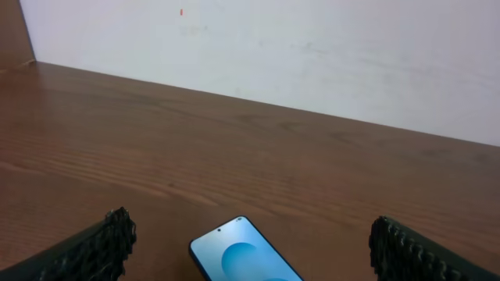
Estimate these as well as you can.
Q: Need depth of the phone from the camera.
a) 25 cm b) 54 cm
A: a)
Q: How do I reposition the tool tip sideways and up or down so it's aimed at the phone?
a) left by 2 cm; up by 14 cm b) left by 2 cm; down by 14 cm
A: b)
